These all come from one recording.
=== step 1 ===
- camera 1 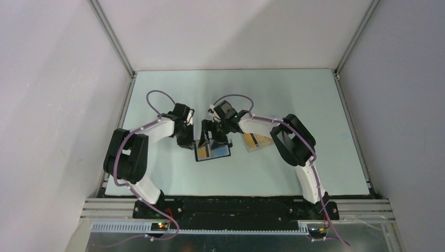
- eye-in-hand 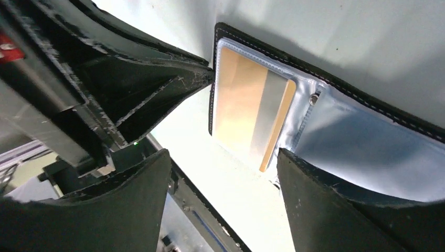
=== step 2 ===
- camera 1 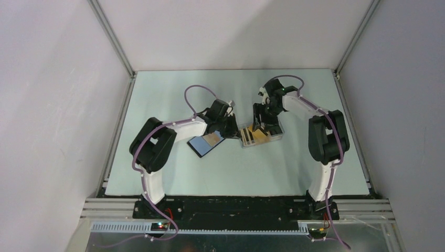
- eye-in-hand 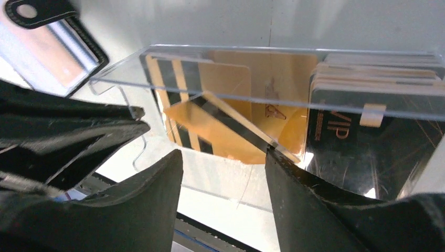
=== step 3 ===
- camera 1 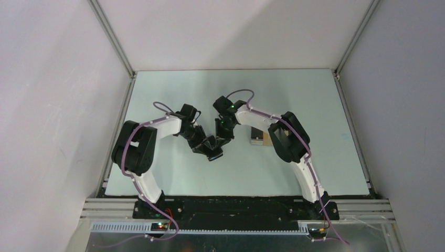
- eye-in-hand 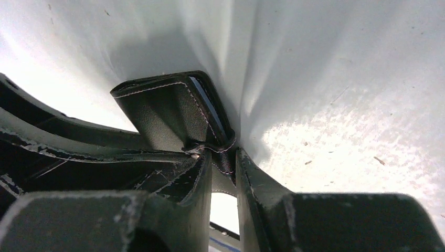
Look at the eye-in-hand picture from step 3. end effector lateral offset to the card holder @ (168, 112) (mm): left by 30
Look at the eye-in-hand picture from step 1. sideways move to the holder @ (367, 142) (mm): right by 66
